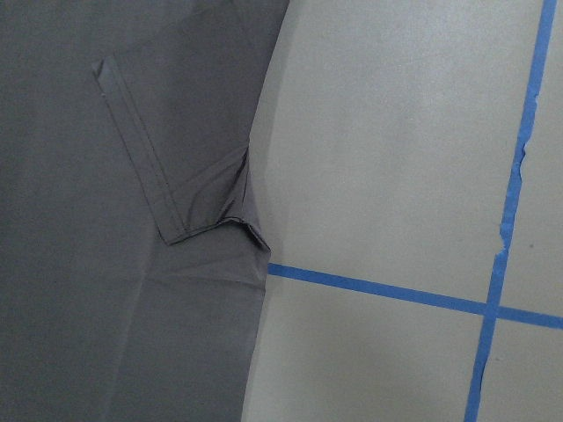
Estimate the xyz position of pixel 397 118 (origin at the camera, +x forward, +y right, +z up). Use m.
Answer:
(0.338, 0.095, 0.076)

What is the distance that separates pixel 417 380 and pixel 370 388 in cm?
3.9

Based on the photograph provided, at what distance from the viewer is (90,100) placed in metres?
0.365

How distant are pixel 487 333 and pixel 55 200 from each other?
38.8 centimetres

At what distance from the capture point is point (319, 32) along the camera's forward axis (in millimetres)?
345

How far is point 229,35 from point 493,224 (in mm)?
272

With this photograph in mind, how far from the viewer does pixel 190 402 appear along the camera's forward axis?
1.157 ft

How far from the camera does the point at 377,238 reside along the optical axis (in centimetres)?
33.8

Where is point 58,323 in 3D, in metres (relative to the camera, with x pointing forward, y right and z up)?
(0.365, -0.202, -0.103)

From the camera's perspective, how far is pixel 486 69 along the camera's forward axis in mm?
330

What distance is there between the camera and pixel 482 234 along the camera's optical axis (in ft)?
1.082

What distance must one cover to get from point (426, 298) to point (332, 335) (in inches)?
3.28

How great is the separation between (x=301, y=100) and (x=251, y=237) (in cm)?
12.5

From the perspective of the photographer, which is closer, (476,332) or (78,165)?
(476,332)

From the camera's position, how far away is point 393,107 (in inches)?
13.32

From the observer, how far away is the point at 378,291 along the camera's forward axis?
13.29 inches

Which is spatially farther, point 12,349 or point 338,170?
point 12,349

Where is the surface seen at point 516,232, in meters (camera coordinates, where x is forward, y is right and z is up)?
(0.327, 0.189, -0.018)

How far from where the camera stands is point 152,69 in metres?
0.359

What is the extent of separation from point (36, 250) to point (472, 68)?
0.409 metres
